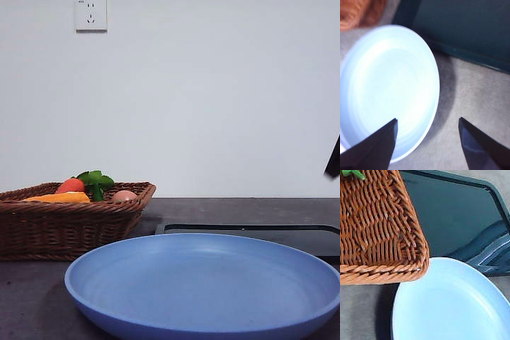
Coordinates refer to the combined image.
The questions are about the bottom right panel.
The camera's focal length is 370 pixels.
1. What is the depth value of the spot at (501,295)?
0.461 metres.
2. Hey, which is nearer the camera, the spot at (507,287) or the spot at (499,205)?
The spot at (507,287).
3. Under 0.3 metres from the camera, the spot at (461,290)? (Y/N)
N.
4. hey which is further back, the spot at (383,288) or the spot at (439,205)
The spot at (439,205).
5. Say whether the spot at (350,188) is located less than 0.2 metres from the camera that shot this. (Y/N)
N.
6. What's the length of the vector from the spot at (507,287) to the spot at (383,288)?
0.218 metres.
